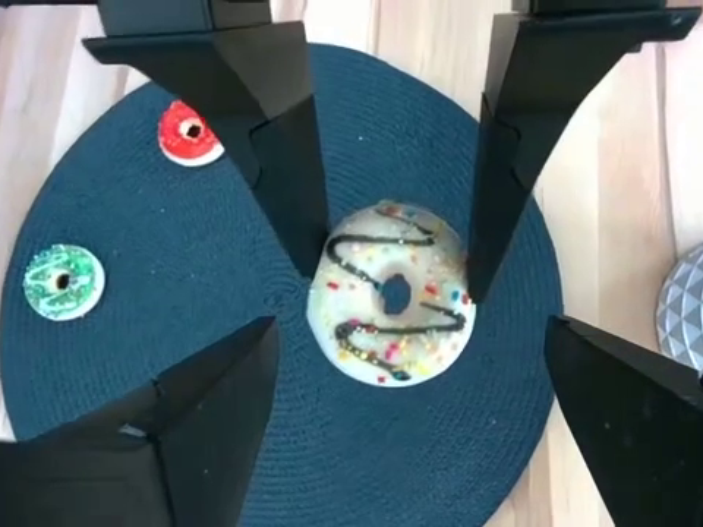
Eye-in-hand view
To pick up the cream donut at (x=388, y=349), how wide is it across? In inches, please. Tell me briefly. Probably around 1.7 inches.
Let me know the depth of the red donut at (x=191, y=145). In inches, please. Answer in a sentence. That's 12.9 inches.
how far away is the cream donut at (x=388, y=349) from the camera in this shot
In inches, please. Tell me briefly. Maybe 4.9 inches.
